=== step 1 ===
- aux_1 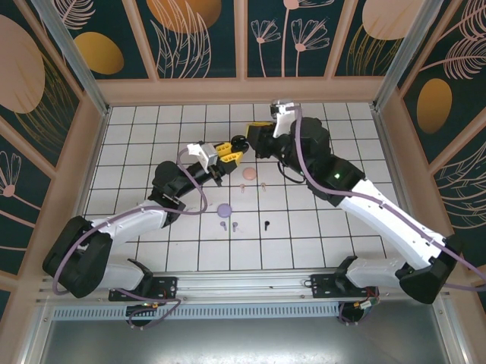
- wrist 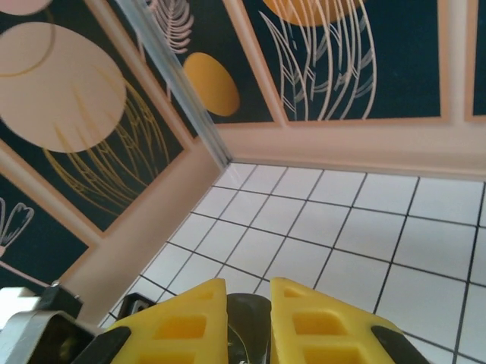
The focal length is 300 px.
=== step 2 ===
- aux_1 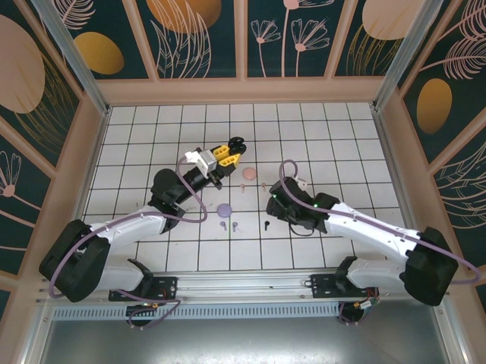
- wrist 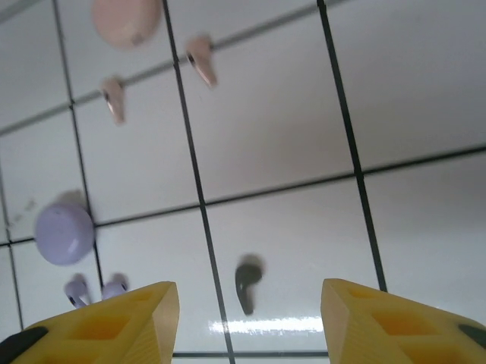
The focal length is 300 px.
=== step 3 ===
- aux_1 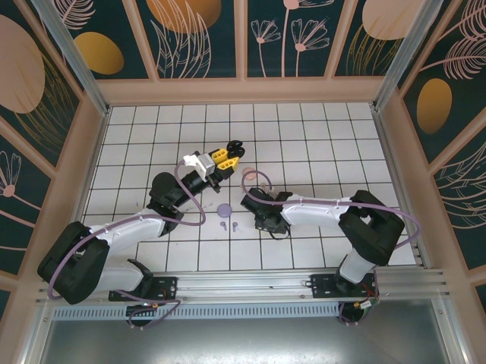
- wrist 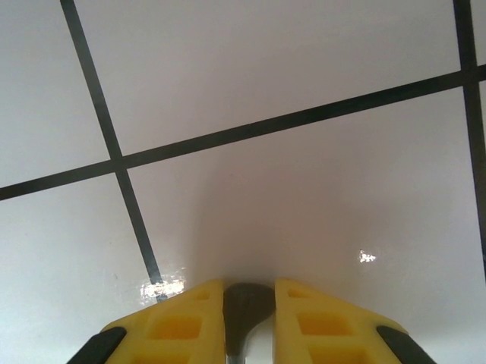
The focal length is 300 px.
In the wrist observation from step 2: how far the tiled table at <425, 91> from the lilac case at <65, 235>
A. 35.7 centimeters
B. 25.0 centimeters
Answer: B
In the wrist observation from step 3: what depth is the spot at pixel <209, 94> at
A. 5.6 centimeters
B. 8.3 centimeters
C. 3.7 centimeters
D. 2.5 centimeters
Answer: B
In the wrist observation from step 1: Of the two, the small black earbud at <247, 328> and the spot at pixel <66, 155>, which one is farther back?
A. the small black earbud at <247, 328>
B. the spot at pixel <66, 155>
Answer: B
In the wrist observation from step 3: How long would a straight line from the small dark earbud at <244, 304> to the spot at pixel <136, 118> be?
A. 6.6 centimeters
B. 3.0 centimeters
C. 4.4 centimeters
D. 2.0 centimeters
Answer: A
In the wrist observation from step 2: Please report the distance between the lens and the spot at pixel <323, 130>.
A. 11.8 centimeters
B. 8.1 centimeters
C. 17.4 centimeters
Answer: C
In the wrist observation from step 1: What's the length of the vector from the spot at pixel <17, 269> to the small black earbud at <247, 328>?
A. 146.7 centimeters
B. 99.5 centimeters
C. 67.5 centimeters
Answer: C
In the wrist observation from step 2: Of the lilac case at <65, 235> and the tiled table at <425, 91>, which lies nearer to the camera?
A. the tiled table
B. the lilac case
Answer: A
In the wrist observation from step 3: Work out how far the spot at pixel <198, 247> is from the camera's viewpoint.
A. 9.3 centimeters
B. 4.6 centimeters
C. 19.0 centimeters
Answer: A
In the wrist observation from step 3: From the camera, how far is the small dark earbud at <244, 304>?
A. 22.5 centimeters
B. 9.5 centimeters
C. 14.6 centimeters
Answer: B
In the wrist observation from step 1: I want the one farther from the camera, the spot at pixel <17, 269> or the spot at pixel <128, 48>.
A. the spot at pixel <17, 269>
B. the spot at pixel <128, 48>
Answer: B
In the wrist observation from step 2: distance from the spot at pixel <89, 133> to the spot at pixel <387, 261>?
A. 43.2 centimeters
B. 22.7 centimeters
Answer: B
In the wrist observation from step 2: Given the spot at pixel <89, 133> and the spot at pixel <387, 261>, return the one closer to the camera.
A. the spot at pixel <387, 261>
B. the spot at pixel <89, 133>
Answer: A
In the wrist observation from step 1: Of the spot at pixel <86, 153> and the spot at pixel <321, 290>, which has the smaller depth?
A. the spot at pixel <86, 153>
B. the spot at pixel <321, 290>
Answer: B
